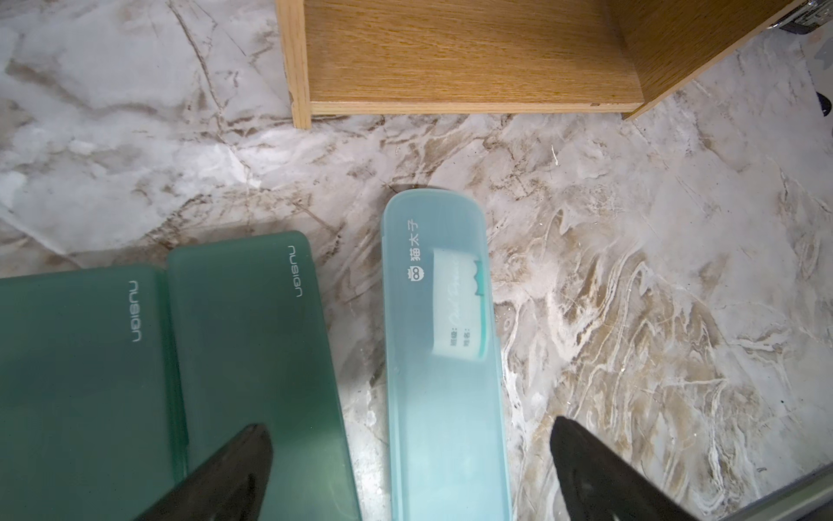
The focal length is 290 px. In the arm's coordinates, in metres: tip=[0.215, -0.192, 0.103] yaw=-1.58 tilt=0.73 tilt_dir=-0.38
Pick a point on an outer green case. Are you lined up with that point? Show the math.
Outer green case: at (81, 383)
Going straight down, the gripper lands at: (366, 387)
Error right in the picture ≈ -0.127 m
Error up in the picture ≈ 0.013 m
Picture right, in the arm's axes = (cos(yaw), sin(yaw)) = (cos(-1.58), sin(-1.58)) = (-0.009, -1.000)
Picture up, in the arm's axes = (-sin(yaw), cos(yaw)) = (1.000, -0.009)
Move = error right * picture right + error up * picture up = -0.127 * (-0.009, -1.000) + 0.013 * (1.000, -0.009) = (0.014, 0.127) m
New position = tip + move = (0.215, -0.192) + (0.014, 0.127) = (0.229, -0.065) m
Distance to move = sqrt(0.014^2 + 0.127^2) = 0.128 m
Lined up (within 0.02 m)? 0.128 >= 0.02, so no
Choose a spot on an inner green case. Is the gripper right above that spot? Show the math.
Inner green case: at (252, 338)
Going straight down, the gripper lands at: (366, 387)
Error right in the picture ≈ -0.062 m
Error up in the picture ≈ 0.029 m
Picture right, in the arm's axes = (cos(yaw), sin(yaw)) = (cos(-1.58), sin(-1.58)) = (-0.009, -1.000)
Picture up, in the arm's axes = (-sin(yaw), cos(yaw)) = (1.000, -0.009)
Move = error right * picture right + error up * picture up = -0.062 * (-0.009, -1.000) + 0.029 * (1.000, -0.009) = (0.030, 0.062) m
New position = tip + move = (0.215, -0.192) + (0.030, 0.062) = (0.245, -0.130) m
Distance to move = sqrt(0.030^2 + 0.062^2) = 0.069 m
Lined up (within 0.02 m)? 0.069 >= 0.02, so no
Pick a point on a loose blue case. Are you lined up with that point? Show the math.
Loose blue case: at (441, 361)
Going straight down, the gripper lands at: (366, 387)
Error right in the picture ≈ 0.043 m
Error up in the picture ≈ 0.015 m
Picture right, in the arm's axes = (cos(yaw), sin(yaw)) = (cos(-1.58), sin(-1.58)) = (-0.009, -1.000)
Picture up, in the arm's axes = (-sin(yaw), cos(yaw)) = (1.000, -0.009)
Move = error right * picture right + error up * picture up = 0.043 * (-0.009, -1.000) + 0.015 * (1.000, -0.009) = (0.015, -0.043) m
New position = tip + move = (0.215, -0.192) + (0.015, -0.043) = (0.230, -0.235) m
Distance to move = sqrt(0.015^2 + (-0.043)^2) = 0.046 m
Lined up (within 0.02 m)? 0.046 >= 0.02, so no
